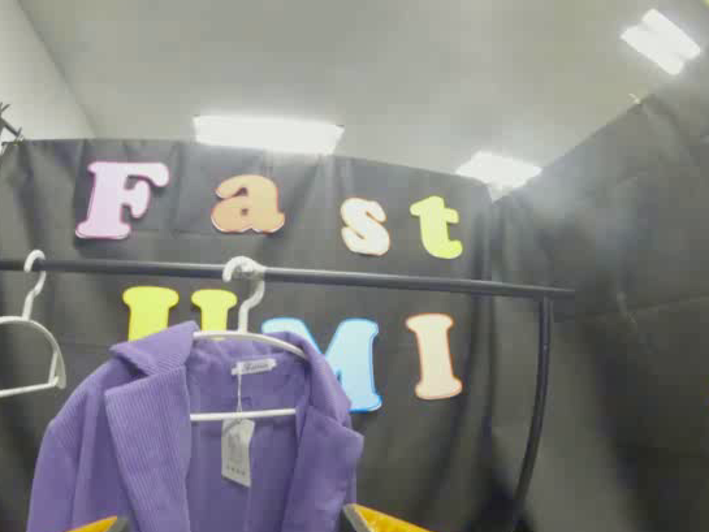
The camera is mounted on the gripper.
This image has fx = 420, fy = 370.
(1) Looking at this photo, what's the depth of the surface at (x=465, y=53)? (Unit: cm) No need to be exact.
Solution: 274 cm
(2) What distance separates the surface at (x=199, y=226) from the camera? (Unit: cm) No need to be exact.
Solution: 133 cm
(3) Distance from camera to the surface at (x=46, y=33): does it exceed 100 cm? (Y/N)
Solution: Y
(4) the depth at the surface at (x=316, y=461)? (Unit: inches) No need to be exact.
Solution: 18 in
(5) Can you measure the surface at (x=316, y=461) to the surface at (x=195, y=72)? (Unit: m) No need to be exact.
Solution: 3.39 m
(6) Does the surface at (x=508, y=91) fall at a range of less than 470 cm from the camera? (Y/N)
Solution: Y
